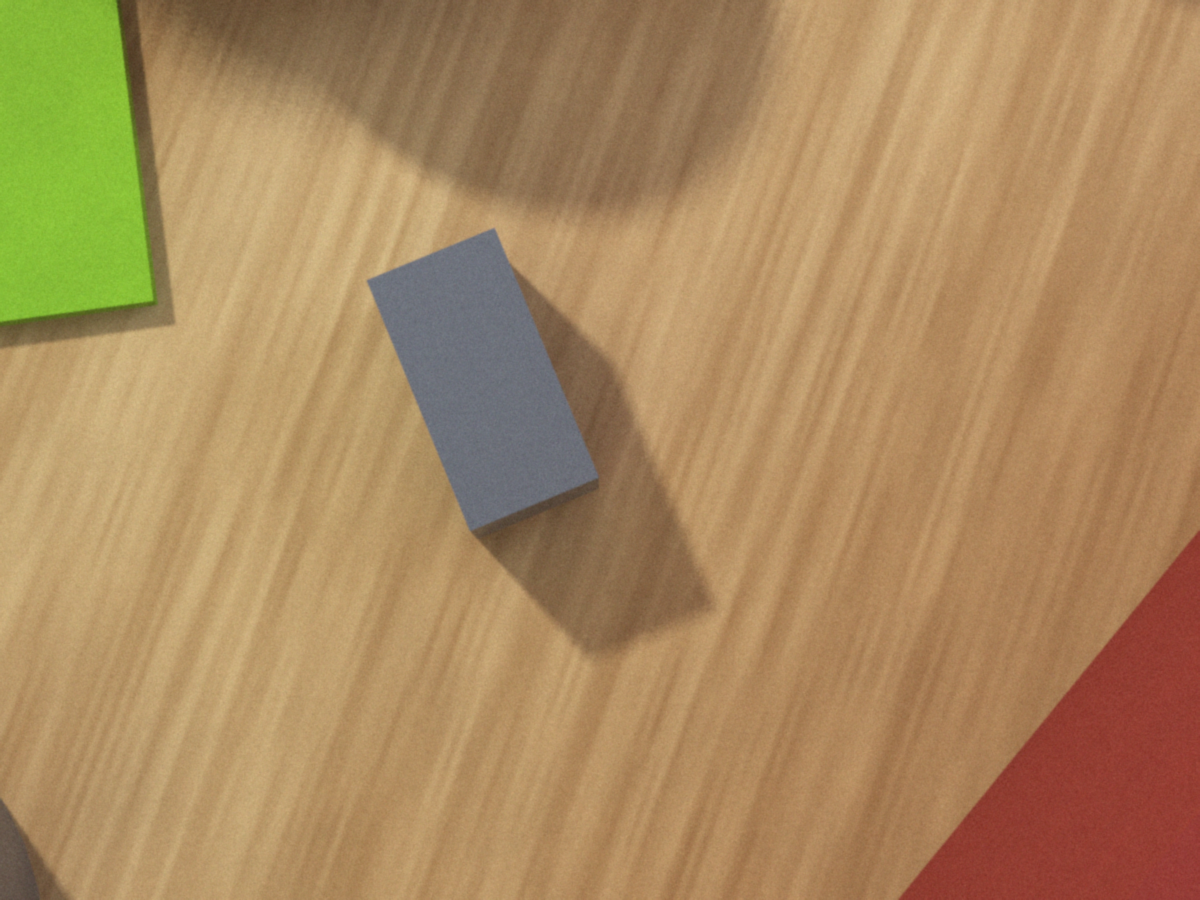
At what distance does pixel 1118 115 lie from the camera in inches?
15.28

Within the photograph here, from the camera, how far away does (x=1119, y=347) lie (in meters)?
0.385

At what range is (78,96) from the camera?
0.383 m

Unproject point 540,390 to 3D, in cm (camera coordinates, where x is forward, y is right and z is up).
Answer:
(36.0, -0.9, 0.9)

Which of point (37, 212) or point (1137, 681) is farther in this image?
point (37, 212)

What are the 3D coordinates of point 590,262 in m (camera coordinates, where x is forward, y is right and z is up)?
(0.386, -0.002, 0.030)

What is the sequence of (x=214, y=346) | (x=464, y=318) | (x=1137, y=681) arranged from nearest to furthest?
(x=1137, y=681)
(x=464, y=318)
(x=214, y=346)

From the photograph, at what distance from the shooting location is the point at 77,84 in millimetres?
384

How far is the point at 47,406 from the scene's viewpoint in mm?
383

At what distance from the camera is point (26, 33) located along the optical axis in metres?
0.384

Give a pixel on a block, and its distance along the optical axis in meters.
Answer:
(484, 383), 0.360 meters

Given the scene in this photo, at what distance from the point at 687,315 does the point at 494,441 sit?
4.4 cm

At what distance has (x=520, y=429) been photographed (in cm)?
36.0

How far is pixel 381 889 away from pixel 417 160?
0.381 feet

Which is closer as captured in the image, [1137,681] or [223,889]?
[1137,681]

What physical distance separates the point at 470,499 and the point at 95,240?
7.7cm

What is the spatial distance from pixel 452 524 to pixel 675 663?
0.137 feet

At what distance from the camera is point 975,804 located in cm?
37.8
